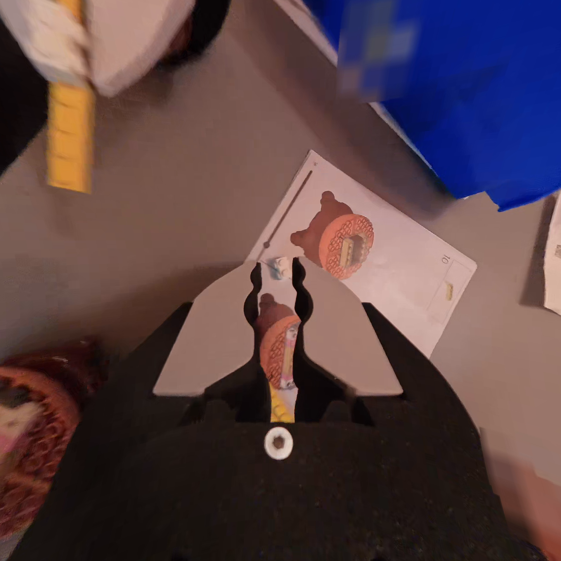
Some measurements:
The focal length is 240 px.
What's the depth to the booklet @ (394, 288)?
The z-distance from the camera to the booklet @ (394, 288) is 19.8 centimetres.
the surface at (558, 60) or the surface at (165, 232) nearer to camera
Weighing the surface at (558, 60) against the surface at (165, 232) for camera distance, the nearer is the surface at (558, 60).
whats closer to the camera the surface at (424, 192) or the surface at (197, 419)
Between the surface at (197, 419) and the surface at (424, 192), the nearer to the camera turns out to be the surface at (197, 419).
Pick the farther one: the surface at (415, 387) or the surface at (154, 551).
Depth comparison of the surface at (415, 387) and the surface at (154, 551): the farther is the surface at (415, 387).
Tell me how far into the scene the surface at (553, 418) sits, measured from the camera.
The surface at (553, 418) appears at a camera distance of 21.9 centimetres.
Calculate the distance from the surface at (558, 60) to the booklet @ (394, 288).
The vector from the surface at (558, 60) to the booklet @ (394, 288) has a length of 14.3 centimetres.
